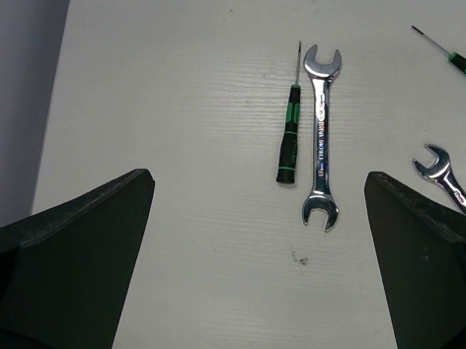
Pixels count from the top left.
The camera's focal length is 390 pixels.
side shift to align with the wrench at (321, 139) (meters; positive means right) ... 0.053
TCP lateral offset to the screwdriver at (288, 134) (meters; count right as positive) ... 0.022
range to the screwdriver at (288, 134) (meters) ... 0.371
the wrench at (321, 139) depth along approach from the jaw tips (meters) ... 0.152
